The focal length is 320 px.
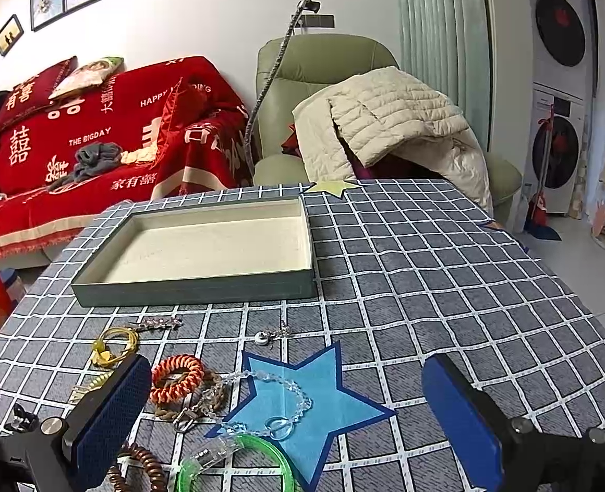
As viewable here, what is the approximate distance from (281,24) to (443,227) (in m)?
1.761

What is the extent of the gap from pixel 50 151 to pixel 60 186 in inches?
20.26

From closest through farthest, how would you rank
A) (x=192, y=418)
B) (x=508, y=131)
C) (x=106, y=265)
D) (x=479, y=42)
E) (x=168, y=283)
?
(x=192, y=418) → (x=168, y=283) → (x=106, y=265) → (x=479, y=42) → (x=508, y=131)

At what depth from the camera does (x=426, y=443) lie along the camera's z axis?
0.181 metres

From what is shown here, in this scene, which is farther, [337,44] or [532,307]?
[337,44]

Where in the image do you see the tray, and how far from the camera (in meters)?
(195, 288), 0.316 meters

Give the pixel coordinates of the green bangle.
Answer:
(237, 486)

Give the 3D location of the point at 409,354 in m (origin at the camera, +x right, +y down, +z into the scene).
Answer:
(0.094, 0.093, 0.257)

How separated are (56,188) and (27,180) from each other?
624mm

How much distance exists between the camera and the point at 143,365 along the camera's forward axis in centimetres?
9.2

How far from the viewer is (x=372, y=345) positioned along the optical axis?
272 millimetres

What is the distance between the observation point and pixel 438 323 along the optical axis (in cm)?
28.6

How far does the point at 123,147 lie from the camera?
1497mm

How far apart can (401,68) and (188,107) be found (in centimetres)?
132.5

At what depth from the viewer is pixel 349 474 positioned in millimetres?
168

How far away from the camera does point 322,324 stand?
0.298 metres

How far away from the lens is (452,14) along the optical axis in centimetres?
105.8

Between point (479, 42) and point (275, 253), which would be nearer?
point (275, 253)

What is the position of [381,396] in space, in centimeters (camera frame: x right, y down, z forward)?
(6.2, 11.5, 22.2)
